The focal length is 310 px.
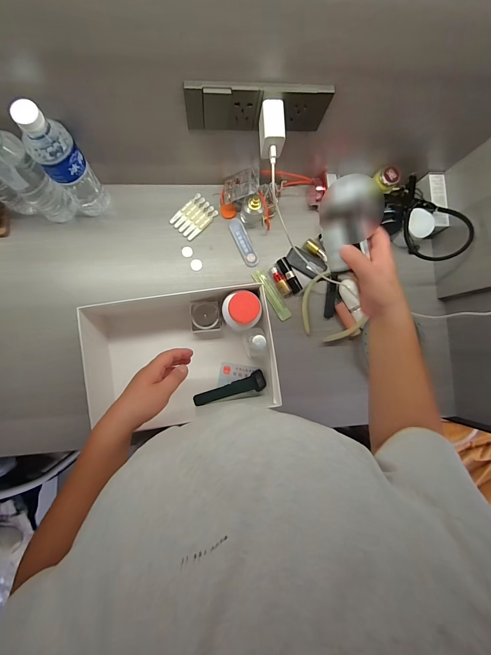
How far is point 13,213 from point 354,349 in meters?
0.703

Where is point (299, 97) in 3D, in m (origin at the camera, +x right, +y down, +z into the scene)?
(0.074, -0.311, 0.416)

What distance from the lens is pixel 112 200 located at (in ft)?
1.953

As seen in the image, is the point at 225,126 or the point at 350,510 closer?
the point at 350,510

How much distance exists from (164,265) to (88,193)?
17.2 centimetres

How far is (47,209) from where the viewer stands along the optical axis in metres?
0.542

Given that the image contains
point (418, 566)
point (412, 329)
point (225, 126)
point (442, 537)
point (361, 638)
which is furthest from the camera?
point (225, 126)

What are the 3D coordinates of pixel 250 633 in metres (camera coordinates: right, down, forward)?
(0.003, 0.182, 0.183)

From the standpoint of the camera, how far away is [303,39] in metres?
0.469

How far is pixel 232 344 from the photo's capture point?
0.603m

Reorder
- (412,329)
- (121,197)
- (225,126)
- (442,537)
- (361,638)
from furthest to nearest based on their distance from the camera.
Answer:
(121,197), (225,126), (412,329), (442,537), (361,638)

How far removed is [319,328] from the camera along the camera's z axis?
623 mm

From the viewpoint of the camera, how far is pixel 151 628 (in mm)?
194

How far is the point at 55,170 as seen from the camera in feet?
1.466

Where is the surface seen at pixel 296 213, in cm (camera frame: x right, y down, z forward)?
(10.6, -23.8, 64.2)

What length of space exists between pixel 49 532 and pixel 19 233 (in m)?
0.510

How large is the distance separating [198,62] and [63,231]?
373 mm

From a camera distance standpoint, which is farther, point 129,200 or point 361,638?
point 129,200

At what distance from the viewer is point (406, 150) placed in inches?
24.27

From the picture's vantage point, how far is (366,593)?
19.4 centimetres

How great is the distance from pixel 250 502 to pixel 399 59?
2.276ft

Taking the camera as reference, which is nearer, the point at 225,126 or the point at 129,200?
the point at 225,126

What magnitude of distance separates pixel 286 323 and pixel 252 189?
258 millimetres
